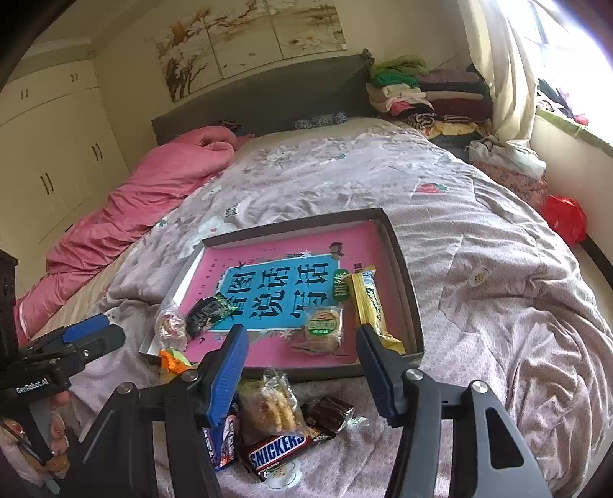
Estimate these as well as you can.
Question: Pixel x=280, y=450 — depth? Use a full sentence.
Answer: From the lens, pixel x=280, y=450 is about 14.4 centimetres away.

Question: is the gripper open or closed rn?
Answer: Open, nothing between the fingers

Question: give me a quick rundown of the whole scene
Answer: A robot gripper is over a bed with a rumpled, light greyish sheet, where a dark-rimmed tray with a pink and blue inside holds several wrapped snacks. More wrapped snacks, including a Snickers, lie on the sheet in front of it. Behind are a pink blanket, a grey headboard, a stack of folded clothes, white cupboards and a curtained window.

Question: In terms of distance to the camera, which is greater: the bar at x=277, y=449 or pixel x=129, y=138? Use a full sentence.
Answer: Of the bar at x=277, y=449 and pixel x=129, y=138, the more remote from the camera is pixel x=129, y=138.

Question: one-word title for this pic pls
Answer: Bedroom

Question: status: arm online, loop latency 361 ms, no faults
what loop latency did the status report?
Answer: The reported loop latency is 361 ms.

